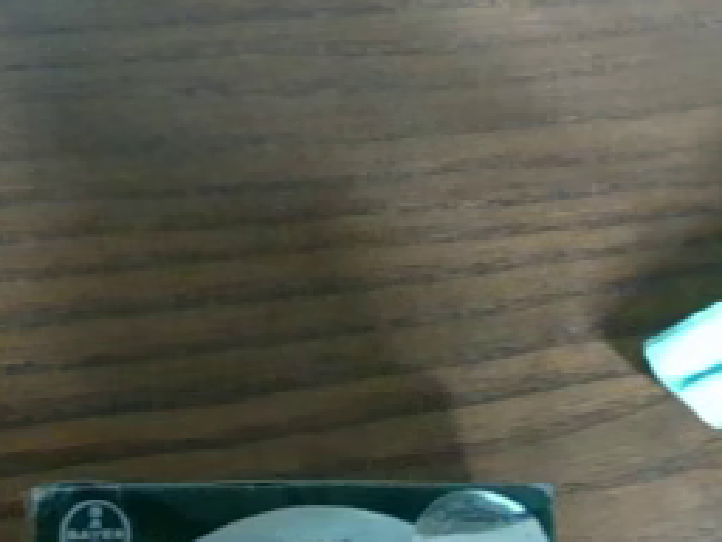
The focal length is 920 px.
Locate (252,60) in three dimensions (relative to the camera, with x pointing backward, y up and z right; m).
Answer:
(-0.151, 0.034, -0.018)

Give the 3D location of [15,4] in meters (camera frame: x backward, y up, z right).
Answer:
(-0.143, 0.041, -0.054)

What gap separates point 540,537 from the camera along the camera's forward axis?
110mm

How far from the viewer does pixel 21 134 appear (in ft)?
0.445

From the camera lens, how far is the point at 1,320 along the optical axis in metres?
0.125

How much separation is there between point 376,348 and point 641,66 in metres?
0.076

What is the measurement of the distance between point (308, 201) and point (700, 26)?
0.087 meters

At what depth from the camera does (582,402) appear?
0.480ft

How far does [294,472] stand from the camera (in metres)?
0.129

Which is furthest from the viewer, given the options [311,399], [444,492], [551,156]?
[551,156]

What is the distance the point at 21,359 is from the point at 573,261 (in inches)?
3.50

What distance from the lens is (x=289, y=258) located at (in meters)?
0.141

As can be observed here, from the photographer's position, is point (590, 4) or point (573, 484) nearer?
point (573, 484)

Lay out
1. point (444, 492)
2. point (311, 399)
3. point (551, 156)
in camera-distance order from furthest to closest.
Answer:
point (551, 156), point (311, 399), point (444, 492)

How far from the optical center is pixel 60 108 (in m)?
0.139

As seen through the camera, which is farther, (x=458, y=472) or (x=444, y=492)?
(x=458, y=472)

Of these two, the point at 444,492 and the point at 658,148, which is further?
the point at 658,148

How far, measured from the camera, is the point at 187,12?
15.1 cm

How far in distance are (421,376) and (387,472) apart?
0.016 metres

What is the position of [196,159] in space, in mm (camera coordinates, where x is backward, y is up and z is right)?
(-142, 17, -26)

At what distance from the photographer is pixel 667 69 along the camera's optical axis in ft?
0.575

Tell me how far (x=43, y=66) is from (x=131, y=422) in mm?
57

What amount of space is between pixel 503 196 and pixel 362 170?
2.4 centimetres
